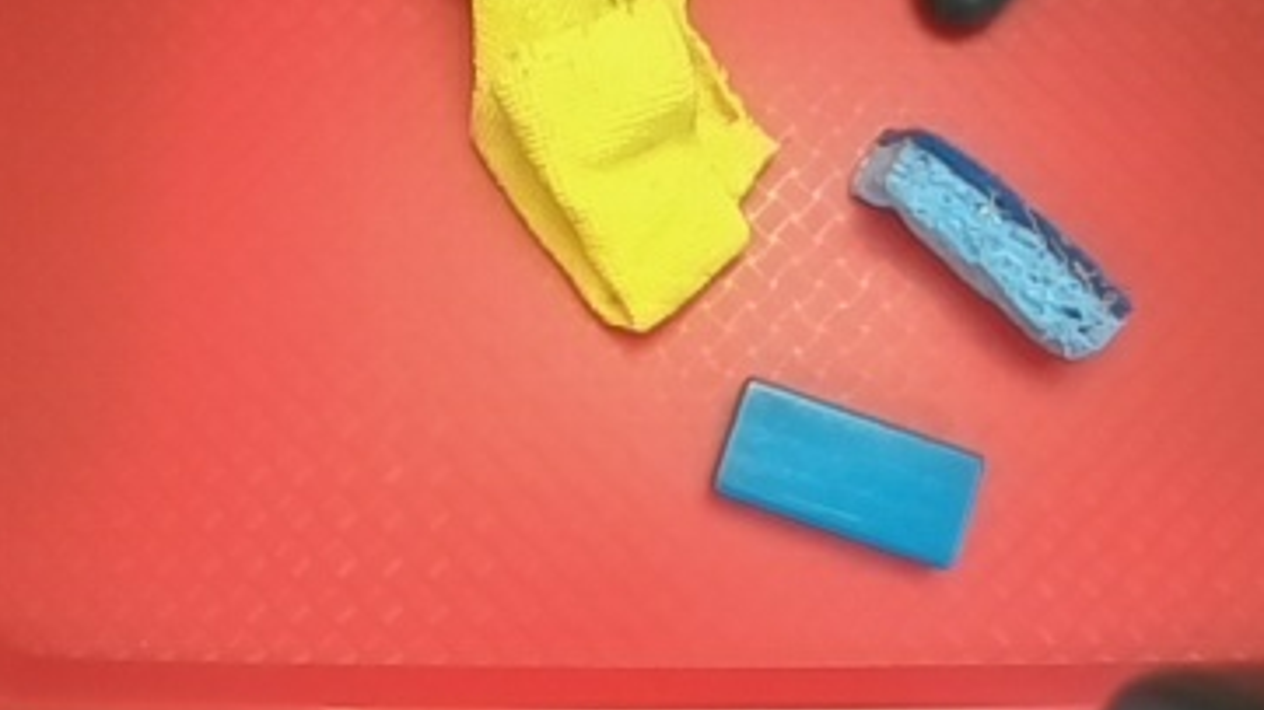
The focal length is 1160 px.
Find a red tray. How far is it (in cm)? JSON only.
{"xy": [225, 540], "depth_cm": 28.5}
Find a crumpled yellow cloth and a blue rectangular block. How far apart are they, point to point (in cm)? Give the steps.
Crumpled yellow cloth: at (596, 117), depth ≈ 27.5 cm
Blue rectangular block: at (852, 477), depth ≈ 27.9 cm
Offset in the image plane ≈ 10.6 cm
Depth offset = 27.9 − 27.5 = 0.4 cm
Distance = √(offset in the image plane² + depth offset²) = √(10.6² + 0.4²) = 10.6 cm
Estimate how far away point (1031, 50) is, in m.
0.31
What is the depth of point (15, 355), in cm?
29.0
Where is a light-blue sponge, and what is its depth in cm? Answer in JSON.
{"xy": [992, 236], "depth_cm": 27.9}
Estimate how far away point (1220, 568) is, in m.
0.29
